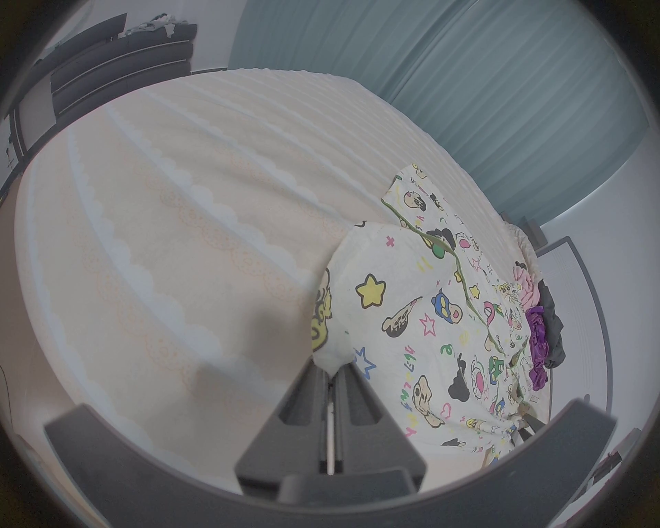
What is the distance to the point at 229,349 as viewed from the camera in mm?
92

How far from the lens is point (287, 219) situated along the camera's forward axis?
14.9 cm

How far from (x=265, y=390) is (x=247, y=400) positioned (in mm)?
12

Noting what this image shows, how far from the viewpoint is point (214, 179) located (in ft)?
0.437

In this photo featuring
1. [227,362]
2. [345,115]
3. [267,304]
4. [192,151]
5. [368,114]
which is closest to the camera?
[227,362]

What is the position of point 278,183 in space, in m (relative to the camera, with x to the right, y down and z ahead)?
(-0.050, -0.079, 0.163)

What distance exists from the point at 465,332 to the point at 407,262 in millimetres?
161

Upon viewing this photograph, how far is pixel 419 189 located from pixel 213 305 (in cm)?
34.6

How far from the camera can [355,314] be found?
10.9 cm

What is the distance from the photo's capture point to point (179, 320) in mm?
85

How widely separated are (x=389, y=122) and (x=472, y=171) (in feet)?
3.532

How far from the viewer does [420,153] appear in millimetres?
474

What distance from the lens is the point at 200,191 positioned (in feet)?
0.403

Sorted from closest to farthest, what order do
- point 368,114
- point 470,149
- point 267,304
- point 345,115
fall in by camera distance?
1. point 267,304
2. point 345,115
3. point 368,114
4. point 470,149

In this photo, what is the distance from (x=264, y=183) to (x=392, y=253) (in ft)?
0.432

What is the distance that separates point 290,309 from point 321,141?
0.803 ft

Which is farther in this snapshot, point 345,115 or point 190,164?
point 345,115

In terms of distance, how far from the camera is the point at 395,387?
118 millimetres

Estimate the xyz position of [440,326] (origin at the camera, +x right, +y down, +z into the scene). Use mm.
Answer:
(123, 69, 170)

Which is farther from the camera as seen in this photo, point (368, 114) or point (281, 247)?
point (368, 114)

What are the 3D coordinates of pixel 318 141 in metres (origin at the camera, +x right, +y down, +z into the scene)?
(-0.017, -0.182, 0.233)

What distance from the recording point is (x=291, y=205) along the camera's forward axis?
157mm

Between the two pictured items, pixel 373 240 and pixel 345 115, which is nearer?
pixel 373 240
